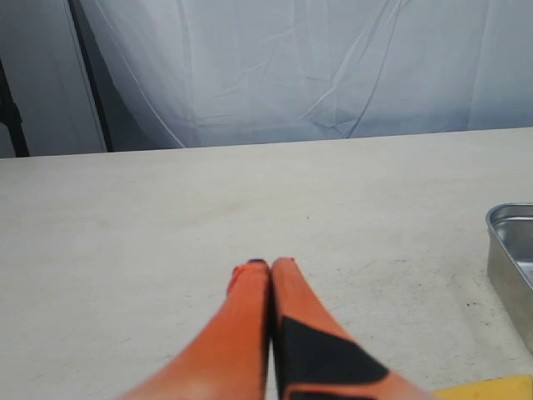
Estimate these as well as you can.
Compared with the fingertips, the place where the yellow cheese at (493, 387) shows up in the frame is lower.
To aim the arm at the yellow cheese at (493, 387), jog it 16.1cm right and 16.9cm down.
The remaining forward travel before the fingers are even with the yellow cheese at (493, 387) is 12.3cm.
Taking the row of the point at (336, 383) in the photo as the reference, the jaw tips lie above it.
